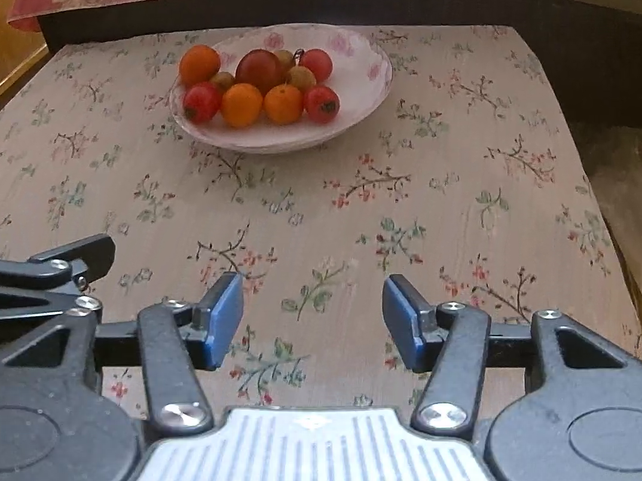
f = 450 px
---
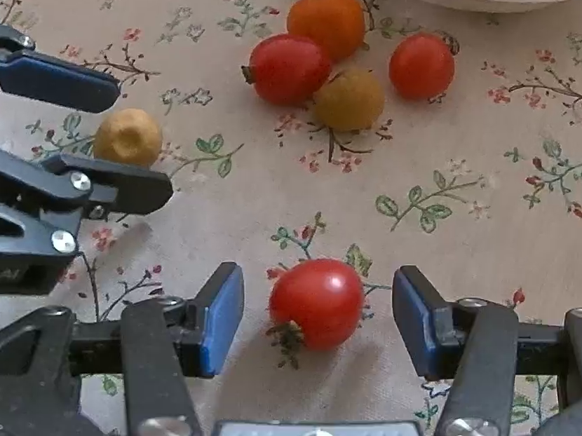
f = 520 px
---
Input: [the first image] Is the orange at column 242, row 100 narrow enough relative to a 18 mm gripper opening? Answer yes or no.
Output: no
